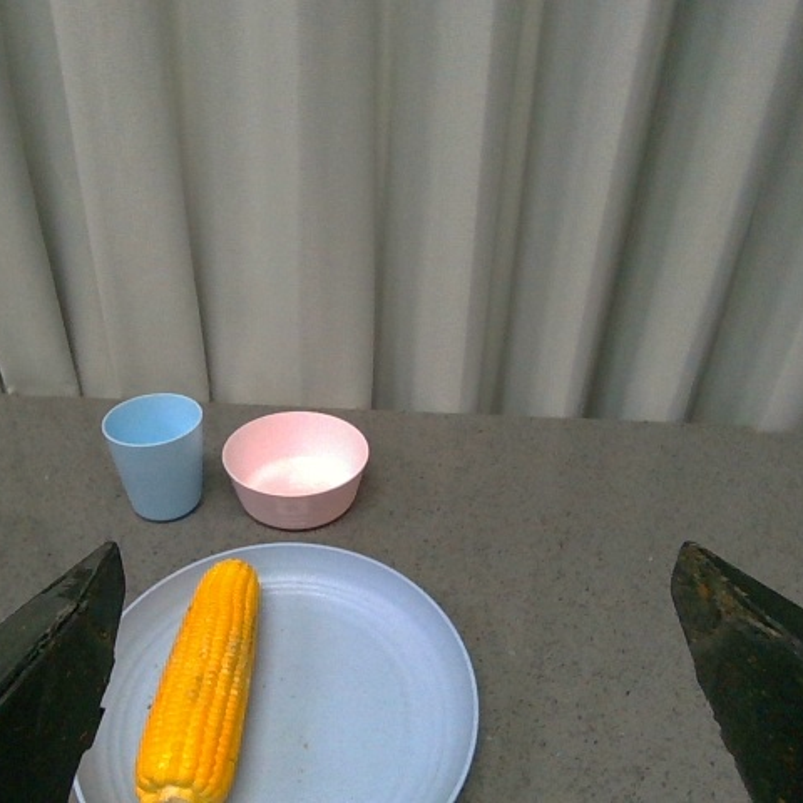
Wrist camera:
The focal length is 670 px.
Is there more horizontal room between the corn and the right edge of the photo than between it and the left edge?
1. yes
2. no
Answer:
1. yes
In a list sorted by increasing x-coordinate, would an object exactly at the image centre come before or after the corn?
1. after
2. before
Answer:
1. after
